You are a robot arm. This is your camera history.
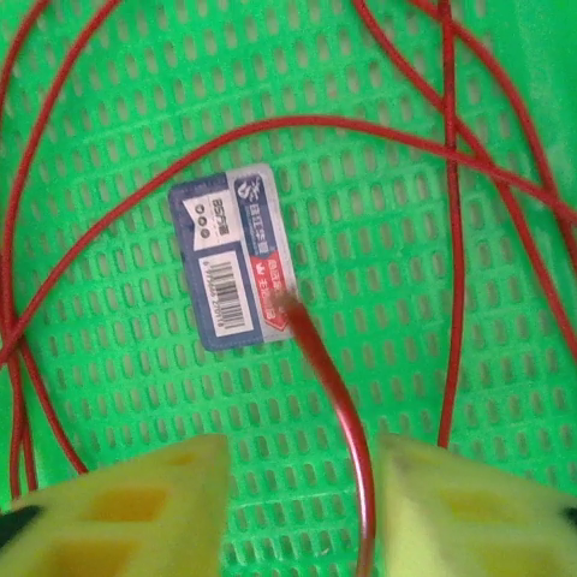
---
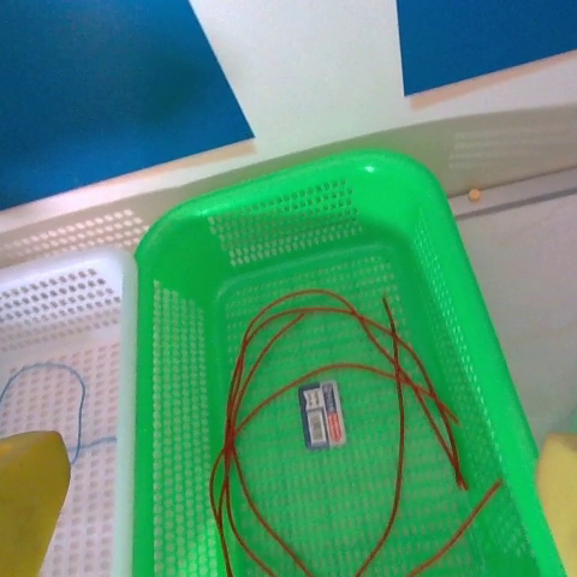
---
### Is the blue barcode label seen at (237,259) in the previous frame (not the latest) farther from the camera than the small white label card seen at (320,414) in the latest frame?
no

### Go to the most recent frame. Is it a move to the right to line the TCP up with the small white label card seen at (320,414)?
yes

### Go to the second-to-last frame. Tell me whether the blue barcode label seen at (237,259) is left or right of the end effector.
left

